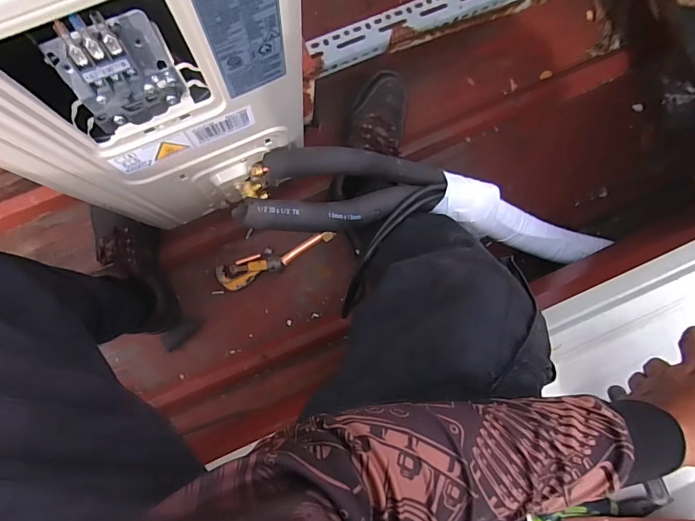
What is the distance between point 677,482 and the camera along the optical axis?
0.525 meters

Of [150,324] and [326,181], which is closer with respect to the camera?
[150,324]

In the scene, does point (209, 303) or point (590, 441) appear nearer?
point (590, 441)

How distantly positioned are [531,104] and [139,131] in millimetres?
777

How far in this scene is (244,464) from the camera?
201 mm

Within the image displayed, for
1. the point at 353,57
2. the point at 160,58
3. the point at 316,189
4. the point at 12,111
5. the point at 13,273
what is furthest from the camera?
the point at 316,189

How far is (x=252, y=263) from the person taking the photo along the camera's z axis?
0.854m

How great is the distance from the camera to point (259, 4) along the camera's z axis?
0.909 ft

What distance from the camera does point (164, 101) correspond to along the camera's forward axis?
342 millimetres

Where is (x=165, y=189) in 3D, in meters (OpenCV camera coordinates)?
(-0.222, -0.087, 0.516)

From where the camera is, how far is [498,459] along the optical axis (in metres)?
0.263

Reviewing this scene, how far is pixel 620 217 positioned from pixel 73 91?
37.43 inches

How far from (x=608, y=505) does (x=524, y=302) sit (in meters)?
0.288

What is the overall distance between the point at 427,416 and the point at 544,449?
0.079 metres

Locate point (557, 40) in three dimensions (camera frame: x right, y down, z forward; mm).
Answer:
(422, -444, 875)

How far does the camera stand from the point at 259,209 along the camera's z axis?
51.4cm

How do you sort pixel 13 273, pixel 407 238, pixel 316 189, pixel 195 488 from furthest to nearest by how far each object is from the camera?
pixel 316 189, pixel 407 238, pixel 13 273, pixel 195 488

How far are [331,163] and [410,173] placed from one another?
0.133 metres

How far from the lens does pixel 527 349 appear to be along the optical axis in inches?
14.55

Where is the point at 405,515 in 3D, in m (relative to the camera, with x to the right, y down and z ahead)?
(0.032, 0.140, 0.234)

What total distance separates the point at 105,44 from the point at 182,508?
28.0 centimetres

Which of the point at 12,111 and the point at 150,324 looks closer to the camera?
the point at 12,111

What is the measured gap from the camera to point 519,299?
0.389m
